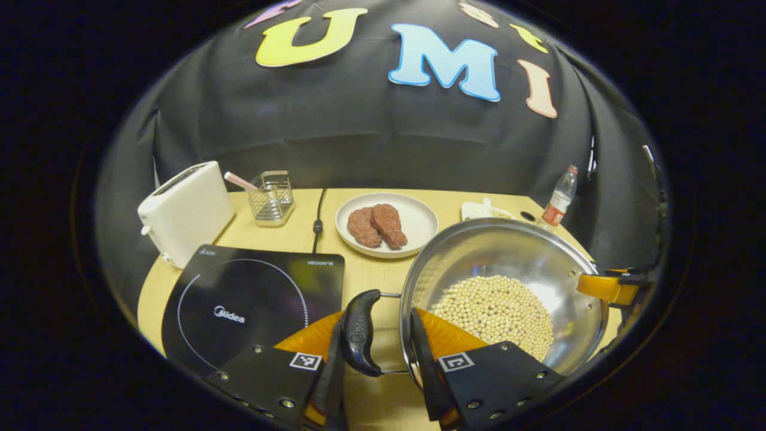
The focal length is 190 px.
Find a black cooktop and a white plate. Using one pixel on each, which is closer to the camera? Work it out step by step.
Black cooktop: pixel (251, 295), depth: about 18.0 cm
White plate: pixel (419, 219), depth: about 41.4 cm
Depths: 18.0 < 41.4
Closer: black cooktop
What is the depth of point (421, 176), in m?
0.560
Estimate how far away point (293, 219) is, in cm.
41.0
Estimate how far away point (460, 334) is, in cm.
8.5
